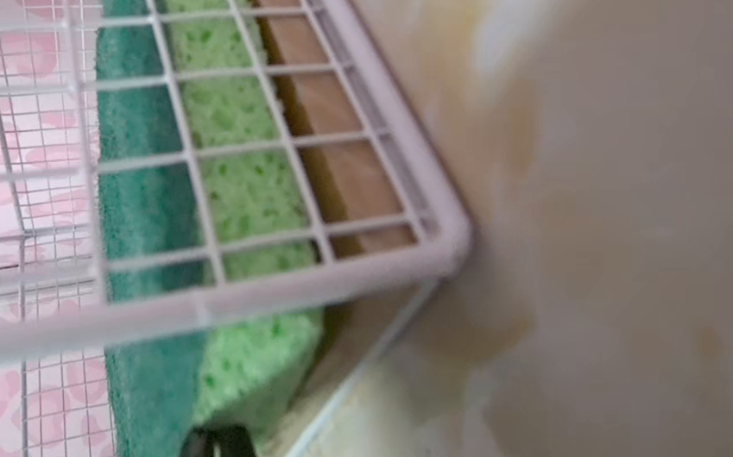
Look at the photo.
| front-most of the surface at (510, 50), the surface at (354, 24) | surface at (510, 50) |
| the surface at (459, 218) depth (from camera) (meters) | 0.077 |
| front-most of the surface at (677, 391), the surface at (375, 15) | surface at (677, 391) |
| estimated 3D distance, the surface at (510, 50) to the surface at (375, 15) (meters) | 0.028 |
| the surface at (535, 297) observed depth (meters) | 0.073 |
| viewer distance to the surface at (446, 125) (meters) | 0.080 |
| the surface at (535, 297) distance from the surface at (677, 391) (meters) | 0.015 |
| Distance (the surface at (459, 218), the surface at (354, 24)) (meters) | 0.034 |
